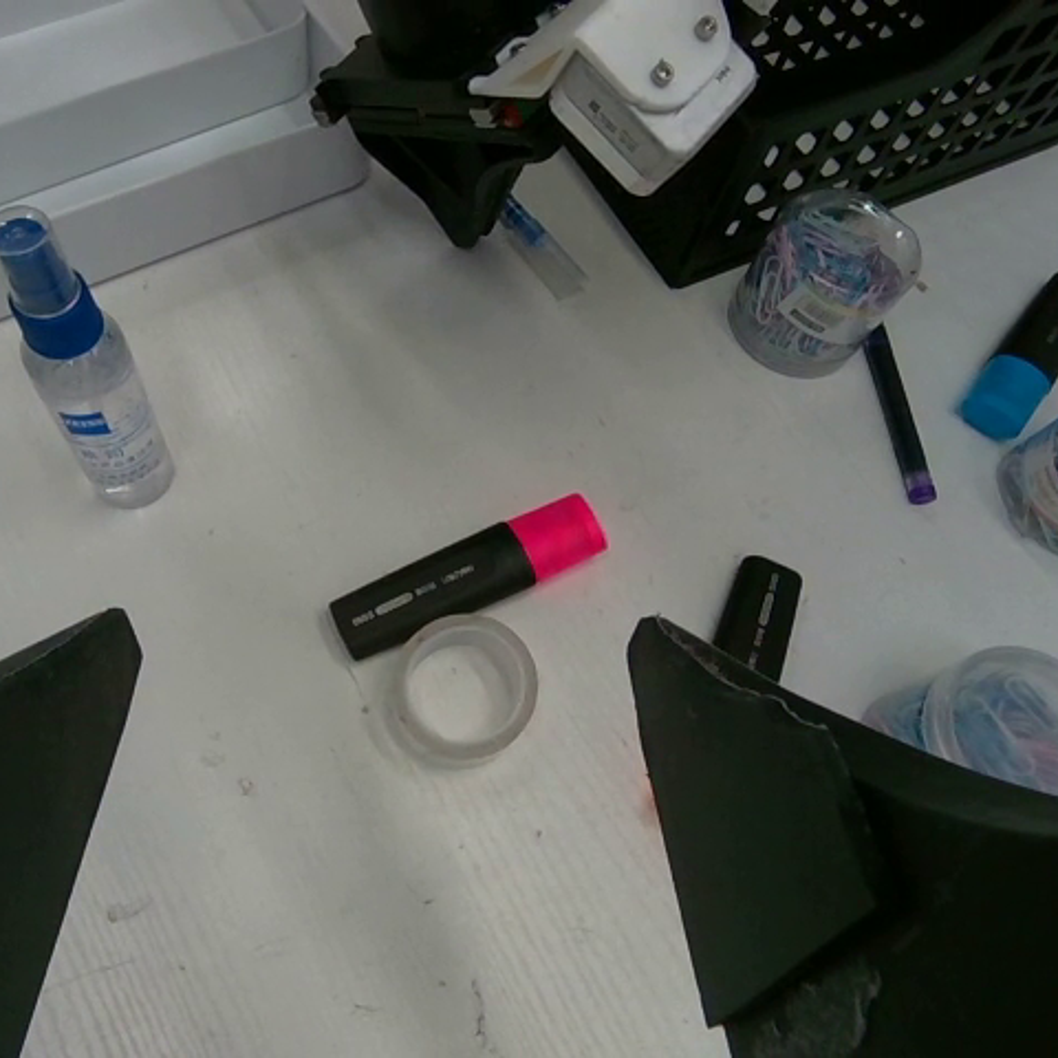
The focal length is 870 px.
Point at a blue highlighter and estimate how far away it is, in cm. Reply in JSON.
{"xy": [1021, 373], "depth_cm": 36.6}
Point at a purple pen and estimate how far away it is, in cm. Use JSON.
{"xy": [909, 450], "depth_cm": 36.0}
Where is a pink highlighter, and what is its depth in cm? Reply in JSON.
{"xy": [545, 541], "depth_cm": 32.0}
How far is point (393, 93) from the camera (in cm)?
28.9
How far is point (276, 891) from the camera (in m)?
0.279
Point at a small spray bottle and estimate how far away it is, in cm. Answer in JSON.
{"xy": [76, 353], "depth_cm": 25.0}
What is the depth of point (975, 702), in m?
0.272
